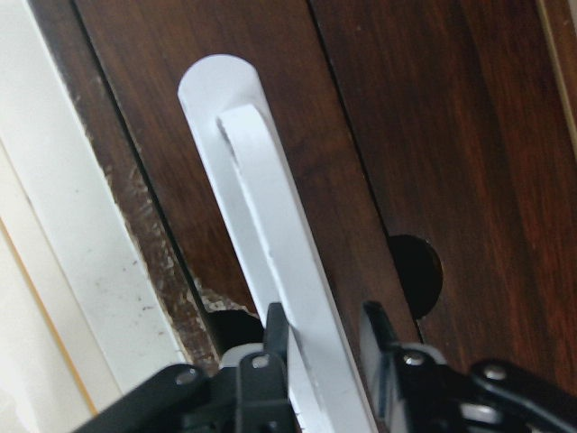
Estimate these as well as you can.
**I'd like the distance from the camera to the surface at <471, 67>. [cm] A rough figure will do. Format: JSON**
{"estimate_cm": 18}

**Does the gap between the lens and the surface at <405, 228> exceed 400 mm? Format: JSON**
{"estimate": false}

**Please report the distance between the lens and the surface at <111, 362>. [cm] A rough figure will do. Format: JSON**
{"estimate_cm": 16}

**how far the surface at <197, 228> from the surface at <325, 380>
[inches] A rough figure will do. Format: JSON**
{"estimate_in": 3}

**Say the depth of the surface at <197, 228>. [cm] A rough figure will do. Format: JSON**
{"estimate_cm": 16}

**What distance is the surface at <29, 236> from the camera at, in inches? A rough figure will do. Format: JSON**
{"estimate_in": 6}

